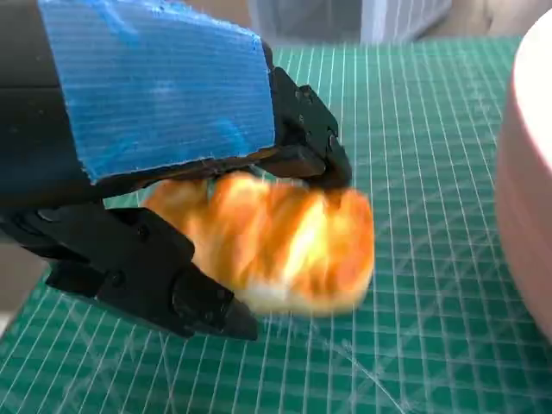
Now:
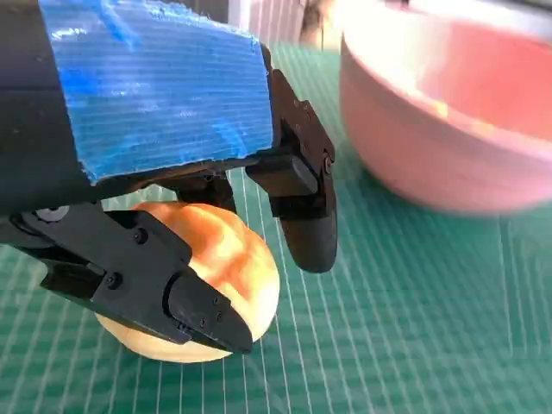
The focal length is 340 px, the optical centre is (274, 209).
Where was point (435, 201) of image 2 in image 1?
out of view
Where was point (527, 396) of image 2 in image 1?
out of view
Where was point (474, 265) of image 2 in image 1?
out of view
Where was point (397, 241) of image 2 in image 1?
out of view
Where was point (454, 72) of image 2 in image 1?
out of view
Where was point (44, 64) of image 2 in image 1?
on the gripper
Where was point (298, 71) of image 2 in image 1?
[431, 88]
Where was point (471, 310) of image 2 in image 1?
out of view
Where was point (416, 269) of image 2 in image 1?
out of view
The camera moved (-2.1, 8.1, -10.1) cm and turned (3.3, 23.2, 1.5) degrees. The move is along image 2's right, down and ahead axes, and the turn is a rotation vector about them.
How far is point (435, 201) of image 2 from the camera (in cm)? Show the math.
Same point in image 1: out of view, so can't triangulate
Depth ≈ 21.4 cm
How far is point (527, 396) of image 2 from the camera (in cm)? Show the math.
Same point in image 1: out of view, so can't triangulate
Depth ≈ 17.3 cm
